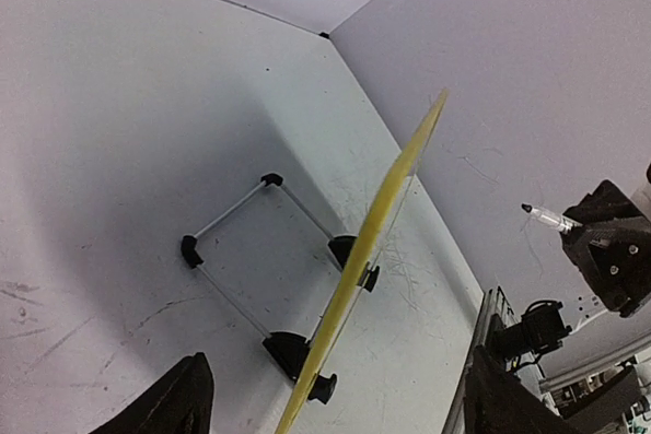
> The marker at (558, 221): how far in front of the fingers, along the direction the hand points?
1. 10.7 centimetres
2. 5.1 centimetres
1
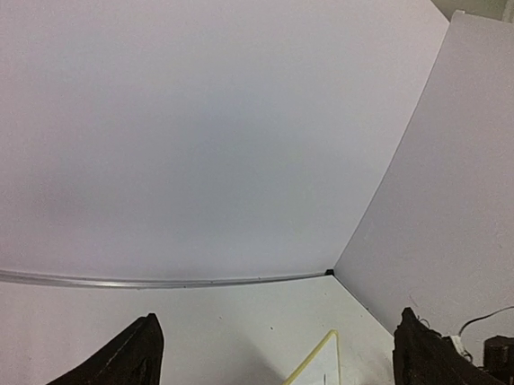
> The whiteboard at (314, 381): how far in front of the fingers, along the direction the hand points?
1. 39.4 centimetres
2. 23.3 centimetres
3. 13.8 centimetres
3
